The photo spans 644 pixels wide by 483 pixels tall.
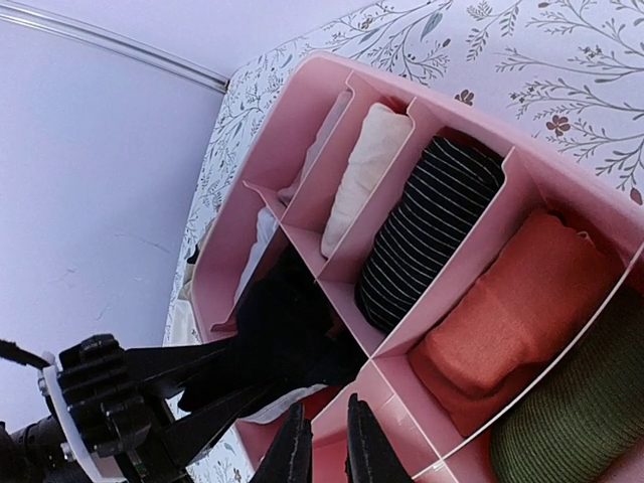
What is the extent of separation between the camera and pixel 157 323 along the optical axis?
25.98 inches

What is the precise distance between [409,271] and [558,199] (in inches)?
3.17

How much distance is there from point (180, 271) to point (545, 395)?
598 mm

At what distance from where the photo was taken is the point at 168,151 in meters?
0.623

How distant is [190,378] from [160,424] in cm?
3.3

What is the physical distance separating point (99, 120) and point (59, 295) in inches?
13.54

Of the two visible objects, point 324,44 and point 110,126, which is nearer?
point 324,44

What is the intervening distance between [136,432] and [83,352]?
0.093ft

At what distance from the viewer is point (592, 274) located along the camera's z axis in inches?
4.21

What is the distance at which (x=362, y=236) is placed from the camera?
19.2 centimetres

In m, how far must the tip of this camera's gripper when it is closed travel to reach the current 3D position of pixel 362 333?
0.080

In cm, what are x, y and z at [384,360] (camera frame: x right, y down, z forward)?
(3.0, 5.9, 15.9)

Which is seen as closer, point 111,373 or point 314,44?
point 111,373

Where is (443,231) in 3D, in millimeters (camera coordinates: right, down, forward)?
(55, -3, 152)

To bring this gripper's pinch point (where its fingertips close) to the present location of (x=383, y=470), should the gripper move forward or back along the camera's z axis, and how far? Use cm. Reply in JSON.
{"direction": "back", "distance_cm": 3.6}

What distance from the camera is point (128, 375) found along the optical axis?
86 mm

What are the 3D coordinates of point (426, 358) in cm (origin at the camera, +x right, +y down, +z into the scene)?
(5.0, 5.8, 15.5)

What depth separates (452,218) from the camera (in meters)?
0.149

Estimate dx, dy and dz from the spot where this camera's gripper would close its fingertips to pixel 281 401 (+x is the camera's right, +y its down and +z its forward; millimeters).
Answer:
(-28, 48, 103)

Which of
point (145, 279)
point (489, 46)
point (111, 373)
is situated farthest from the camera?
point (145, 279)

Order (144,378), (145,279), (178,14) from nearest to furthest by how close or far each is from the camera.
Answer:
(144,378) < (178,14) < (145,279)

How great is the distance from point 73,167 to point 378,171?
59.7 centimetres

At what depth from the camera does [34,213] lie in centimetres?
47.4

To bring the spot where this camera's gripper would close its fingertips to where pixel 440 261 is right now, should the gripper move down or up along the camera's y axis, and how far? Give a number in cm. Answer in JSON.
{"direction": "up", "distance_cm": 4.2}

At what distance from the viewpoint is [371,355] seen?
0.510ft

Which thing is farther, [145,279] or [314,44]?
[145,279]

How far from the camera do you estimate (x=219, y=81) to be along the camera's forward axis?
2.094 feet
